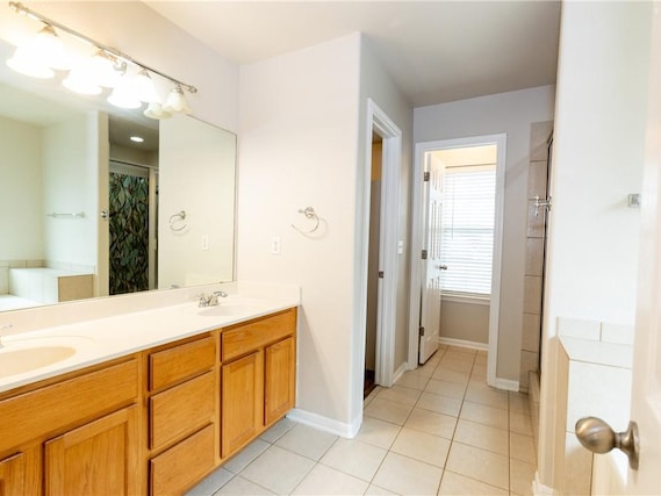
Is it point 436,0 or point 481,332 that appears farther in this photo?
point 481,332

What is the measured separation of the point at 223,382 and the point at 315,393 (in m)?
0.78

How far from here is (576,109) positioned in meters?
1.60

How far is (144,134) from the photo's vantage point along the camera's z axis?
1.89 metres

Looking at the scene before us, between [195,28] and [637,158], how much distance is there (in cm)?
235

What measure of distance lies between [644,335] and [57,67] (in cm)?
208

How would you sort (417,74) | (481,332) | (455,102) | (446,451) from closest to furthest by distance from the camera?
(446,451) → (417,74) → (455,102) → (481,332)

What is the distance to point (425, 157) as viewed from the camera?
3.28 meters

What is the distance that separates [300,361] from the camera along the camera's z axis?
228cm

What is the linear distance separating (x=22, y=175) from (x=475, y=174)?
4.07 m

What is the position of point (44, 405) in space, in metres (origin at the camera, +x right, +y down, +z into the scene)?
(-0.89, 0.49, 1.00)

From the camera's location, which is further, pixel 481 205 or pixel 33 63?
pixel 481 205

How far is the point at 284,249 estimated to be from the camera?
230 cm

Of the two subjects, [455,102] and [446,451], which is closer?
[446,451]

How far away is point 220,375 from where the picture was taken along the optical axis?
1649 millimetres

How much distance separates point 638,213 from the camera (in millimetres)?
1524

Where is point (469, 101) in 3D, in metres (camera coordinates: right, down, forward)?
(1.22, -1.29, 3.06)

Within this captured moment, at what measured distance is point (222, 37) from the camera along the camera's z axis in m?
2.07

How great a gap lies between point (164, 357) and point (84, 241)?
763 millimetres

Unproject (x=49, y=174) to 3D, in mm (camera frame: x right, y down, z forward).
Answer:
(-1296, -337, 1492)

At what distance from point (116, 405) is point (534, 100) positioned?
11.3 feet

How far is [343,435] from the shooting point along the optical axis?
84.5 inches

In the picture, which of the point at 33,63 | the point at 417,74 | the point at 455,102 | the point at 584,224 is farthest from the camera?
the point at 455,102
